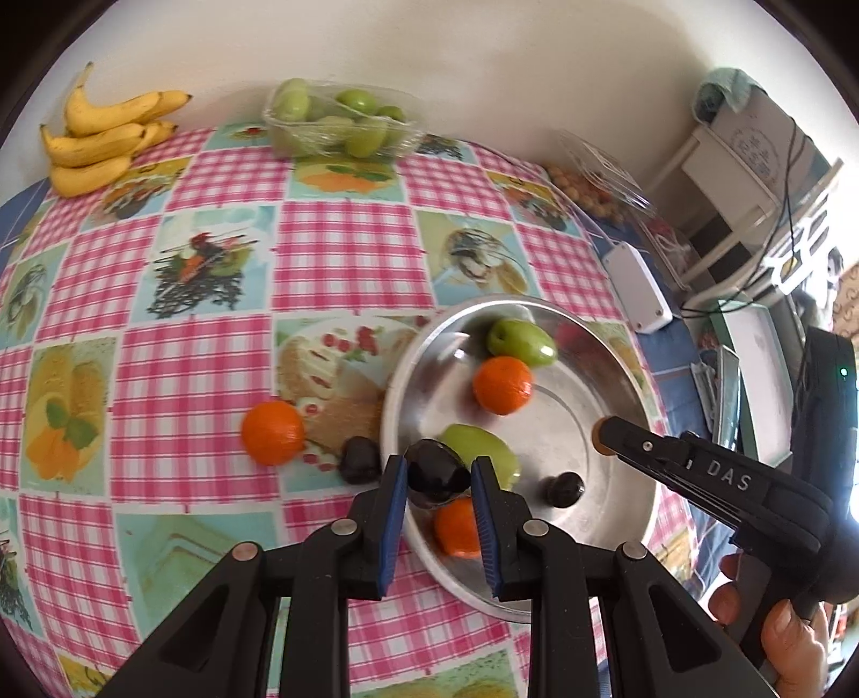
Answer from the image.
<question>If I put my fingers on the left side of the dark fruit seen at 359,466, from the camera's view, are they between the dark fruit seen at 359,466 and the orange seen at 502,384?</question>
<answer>No.</answer>
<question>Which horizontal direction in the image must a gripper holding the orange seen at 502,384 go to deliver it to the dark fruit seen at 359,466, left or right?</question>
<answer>Left.</answer>
